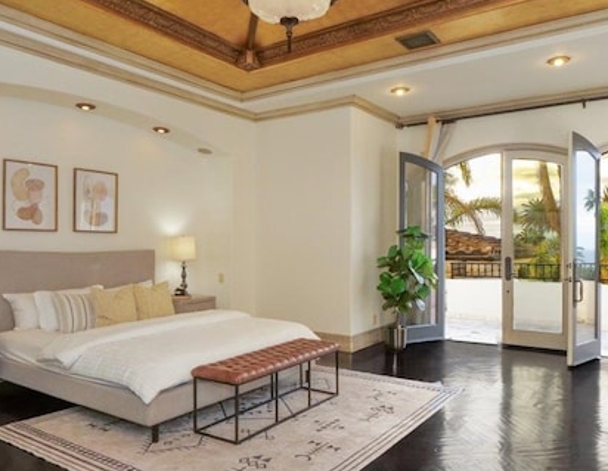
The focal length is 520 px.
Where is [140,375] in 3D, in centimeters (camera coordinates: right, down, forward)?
(-107, 92, 331)

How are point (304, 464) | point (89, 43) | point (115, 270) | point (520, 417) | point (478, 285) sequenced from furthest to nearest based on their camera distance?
point (478, 285), point (115, 270), point (89, 43), point (520, 417), point (304, 464)

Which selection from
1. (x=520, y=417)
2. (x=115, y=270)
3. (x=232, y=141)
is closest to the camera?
(x=520, y=417)

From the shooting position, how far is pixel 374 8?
4.57 m

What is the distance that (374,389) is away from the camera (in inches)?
184

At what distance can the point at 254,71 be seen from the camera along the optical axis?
5715 mm

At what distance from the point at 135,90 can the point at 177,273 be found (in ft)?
7.71

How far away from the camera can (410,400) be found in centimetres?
432

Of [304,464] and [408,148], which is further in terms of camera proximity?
[408,148]

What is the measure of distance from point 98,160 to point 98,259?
1114 mm

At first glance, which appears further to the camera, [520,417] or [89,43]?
[89,43]

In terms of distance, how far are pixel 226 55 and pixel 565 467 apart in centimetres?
463

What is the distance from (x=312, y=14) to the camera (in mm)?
3160

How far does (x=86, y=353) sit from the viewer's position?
144 inches

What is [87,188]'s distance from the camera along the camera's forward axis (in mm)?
5570

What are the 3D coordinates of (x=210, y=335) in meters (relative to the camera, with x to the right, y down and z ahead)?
(-0.78, 0.83, 4.21)

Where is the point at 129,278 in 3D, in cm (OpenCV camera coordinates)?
(-200, 49, 580)

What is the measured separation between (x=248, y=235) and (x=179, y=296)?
1319mm

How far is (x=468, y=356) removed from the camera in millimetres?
6155

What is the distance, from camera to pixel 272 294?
6.93 m

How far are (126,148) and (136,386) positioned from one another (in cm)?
354

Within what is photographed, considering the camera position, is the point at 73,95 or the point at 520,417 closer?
the point at 520,417

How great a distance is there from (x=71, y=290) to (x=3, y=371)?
1020 mm
